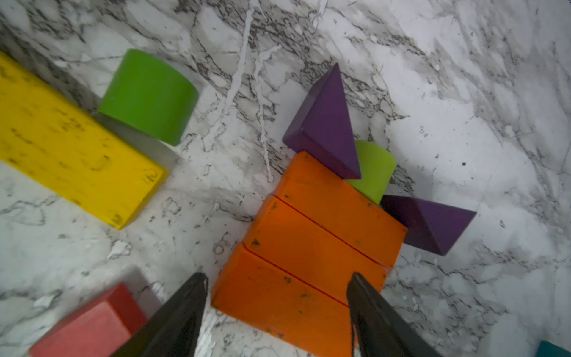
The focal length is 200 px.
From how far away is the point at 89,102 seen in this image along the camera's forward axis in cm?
9.5

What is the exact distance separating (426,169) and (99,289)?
0.717ft

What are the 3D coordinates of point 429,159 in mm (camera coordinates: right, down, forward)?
(121, -11, 160)

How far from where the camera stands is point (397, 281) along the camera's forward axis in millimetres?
147

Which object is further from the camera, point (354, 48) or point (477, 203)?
point (477, 203)

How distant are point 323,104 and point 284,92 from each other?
3.5cm

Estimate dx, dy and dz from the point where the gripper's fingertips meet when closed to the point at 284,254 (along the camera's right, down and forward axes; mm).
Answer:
(2, -10, 12)

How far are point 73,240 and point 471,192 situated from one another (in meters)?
0.27

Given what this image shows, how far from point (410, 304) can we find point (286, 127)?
0.15 metres

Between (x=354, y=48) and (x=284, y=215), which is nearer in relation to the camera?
(x=284, y=215)

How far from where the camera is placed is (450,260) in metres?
0.16

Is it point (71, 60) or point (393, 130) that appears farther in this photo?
point (393, 130)

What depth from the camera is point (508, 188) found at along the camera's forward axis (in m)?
0.19

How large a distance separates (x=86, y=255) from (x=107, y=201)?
0.03 meters

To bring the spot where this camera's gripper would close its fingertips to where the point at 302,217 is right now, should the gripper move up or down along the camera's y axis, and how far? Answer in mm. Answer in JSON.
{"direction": "up", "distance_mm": 28}

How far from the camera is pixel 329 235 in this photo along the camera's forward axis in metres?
0.12

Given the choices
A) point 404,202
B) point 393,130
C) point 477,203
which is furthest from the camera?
point 477,203

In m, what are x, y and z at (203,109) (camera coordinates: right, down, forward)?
(-0.041, -0.033, 0.110)

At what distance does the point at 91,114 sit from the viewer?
0.10 metres

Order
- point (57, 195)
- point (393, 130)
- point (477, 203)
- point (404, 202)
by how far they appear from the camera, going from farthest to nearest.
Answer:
point (477, 203), point (393, 130), point (404, 202), point (57, 195)

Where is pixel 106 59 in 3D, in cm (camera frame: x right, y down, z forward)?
(-8.4, -5.2, 9.7)

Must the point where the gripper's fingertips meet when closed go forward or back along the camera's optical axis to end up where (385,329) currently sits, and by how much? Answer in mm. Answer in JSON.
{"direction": "back", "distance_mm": 30}

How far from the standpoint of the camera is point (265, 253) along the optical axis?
0.341 feet

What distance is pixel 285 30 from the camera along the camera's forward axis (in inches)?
4.98

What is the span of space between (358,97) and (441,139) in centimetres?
8.5

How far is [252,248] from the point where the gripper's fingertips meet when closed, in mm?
22

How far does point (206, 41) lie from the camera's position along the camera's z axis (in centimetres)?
11.2
